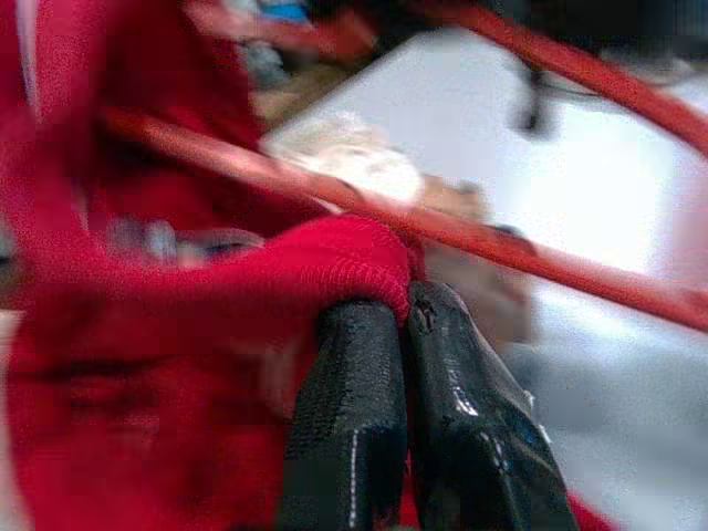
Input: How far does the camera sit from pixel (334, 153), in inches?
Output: approx. 21.2 in
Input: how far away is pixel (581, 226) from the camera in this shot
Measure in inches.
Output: approx. 13.5 in
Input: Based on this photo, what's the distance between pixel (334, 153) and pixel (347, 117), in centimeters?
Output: approx. 6.1 cm
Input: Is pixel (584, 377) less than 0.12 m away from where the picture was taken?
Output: no
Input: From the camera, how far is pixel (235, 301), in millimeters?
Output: approx. 85 mm
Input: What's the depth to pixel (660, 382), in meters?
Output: approx. 0.234 m
